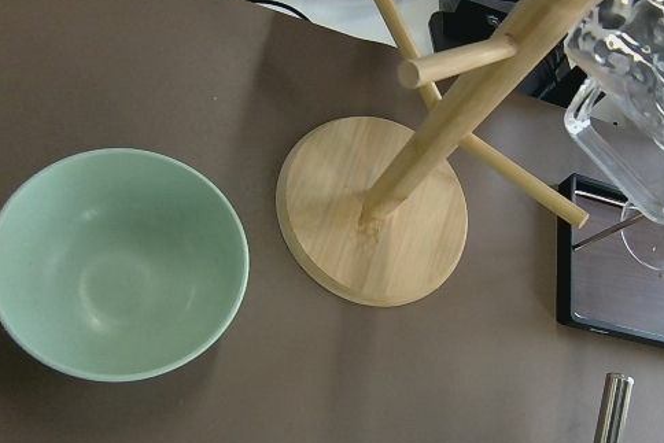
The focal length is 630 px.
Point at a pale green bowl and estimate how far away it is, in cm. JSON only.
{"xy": [117, 262], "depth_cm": 39.3}
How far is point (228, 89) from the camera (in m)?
0.473
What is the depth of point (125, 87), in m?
0.445
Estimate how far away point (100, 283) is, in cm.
38.6
